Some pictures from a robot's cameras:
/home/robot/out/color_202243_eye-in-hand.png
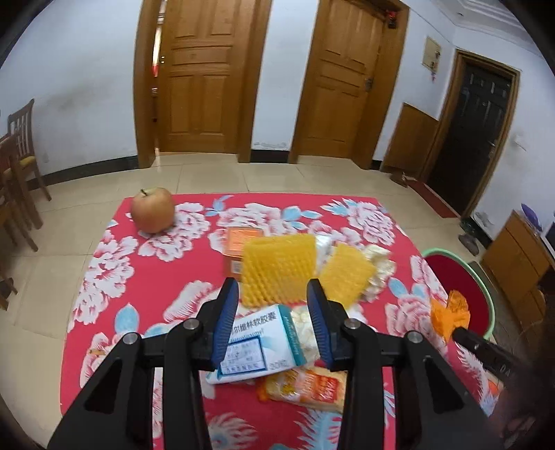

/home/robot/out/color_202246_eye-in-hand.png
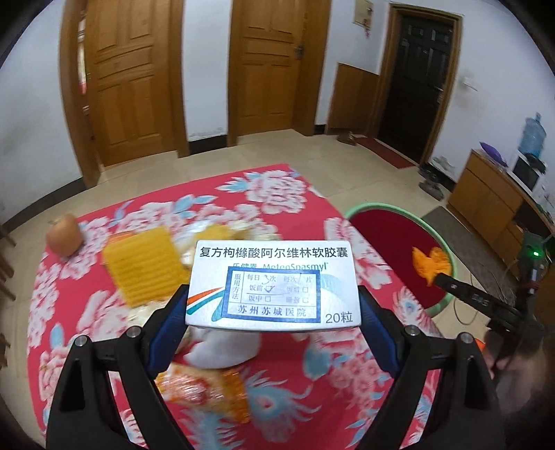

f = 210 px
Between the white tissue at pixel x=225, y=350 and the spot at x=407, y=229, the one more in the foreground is the white tissue at pixel x=225, y=350.
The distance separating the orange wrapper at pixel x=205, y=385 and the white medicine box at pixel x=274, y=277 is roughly 12 centimeters.
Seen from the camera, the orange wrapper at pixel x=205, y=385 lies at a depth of 14 centimeters.
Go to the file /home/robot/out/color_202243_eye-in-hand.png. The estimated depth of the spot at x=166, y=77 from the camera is 133 centimeters.
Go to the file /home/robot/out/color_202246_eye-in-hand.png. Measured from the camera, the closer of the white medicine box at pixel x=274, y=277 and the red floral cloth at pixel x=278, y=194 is the white medicine box.
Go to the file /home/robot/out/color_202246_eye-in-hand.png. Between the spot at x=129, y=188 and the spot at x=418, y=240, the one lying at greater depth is the spot at x=129, y=188.
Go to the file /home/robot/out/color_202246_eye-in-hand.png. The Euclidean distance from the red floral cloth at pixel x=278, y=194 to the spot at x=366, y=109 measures 263 centimeters.
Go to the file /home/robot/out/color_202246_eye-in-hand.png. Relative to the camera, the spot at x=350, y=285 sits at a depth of 10 centimeters.
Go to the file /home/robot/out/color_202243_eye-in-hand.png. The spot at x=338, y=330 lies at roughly 7 centimeters from the camera.
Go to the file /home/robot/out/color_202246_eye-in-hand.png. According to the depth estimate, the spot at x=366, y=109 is 222 centimeters from the camera.
